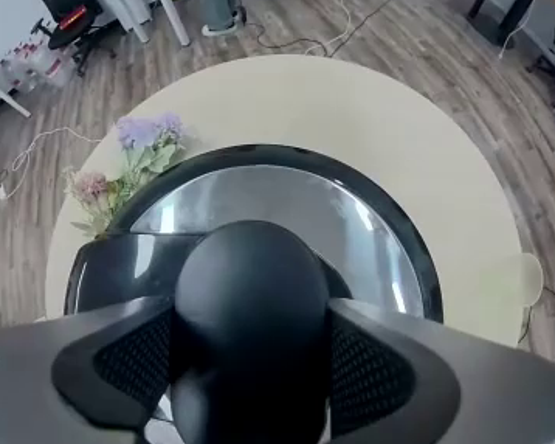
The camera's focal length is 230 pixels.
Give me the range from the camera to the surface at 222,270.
0.3 feet
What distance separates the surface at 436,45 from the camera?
4.6 feet
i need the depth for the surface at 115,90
5.0 feet
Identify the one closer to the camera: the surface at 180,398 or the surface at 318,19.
the surface at 180,398
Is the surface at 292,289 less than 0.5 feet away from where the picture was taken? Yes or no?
yes
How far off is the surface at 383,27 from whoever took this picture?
4.7 feet
